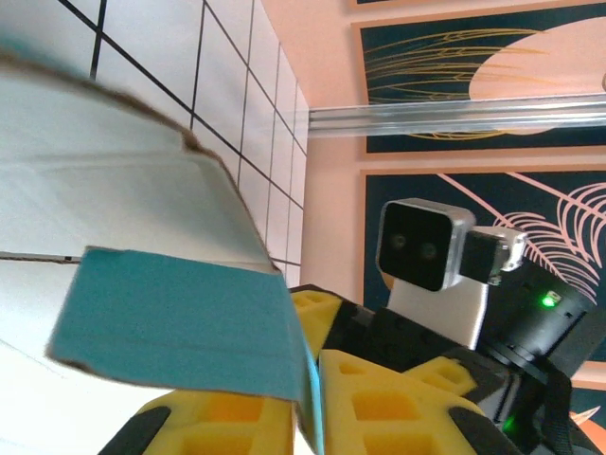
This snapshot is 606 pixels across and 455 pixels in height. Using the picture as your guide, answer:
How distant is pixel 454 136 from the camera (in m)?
0.683

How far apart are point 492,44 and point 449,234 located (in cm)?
44.9

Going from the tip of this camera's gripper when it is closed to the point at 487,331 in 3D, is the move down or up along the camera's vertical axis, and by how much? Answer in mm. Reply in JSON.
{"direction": "down", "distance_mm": 29}

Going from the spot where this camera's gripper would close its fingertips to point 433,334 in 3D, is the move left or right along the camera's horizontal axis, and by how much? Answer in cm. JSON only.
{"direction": "right", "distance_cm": 6.4}

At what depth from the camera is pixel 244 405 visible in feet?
0.227

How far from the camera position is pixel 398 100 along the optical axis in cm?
66.4

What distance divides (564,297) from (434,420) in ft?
0.705

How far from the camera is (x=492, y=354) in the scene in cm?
22.8

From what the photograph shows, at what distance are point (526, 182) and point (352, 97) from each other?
33.9cm

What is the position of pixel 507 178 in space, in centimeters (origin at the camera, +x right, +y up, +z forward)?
(36.4, 9.0, 65.5)

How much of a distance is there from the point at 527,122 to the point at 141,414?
748 mm

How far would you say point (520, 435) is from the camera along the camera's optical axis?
8.48 inches

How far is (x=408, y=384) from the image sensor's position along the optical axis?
0.234ft

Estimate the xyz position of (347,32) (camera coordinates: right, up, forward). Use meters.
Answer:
(0.060, 0.258, 0.489)

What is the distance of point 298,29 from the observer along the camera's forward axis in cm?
48.8

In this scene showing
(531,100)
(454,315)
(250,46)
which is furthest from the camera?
(531,100)

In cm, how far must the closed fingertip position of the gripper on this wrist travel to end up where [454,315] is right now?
12.1

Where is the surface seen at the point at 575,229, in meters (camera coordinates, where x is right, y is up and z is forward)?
(0.460, 0.000, 0.622)

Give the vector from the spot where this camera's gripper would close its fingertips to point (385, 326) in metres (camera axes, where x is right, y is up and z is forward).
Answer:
(0.044, -0.017, 0.105)

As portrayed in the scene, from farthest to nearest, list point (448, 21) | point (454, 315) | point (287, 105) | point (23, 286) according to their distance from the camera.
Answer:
point (287, 105) > point (448, 21) > point (454, 315) > point (23, 286)

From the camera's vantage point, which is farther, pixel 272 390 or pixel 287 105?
pixel 287 105

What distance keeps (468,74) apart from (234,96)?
39.3 cm

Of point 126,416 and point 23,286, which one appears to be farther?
point 126,416

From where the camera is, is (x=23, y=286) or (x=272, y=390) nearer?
(x=272, y=390)

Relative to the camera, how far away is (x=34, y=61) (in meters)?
0.165

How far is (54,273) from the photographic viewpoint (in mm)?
177
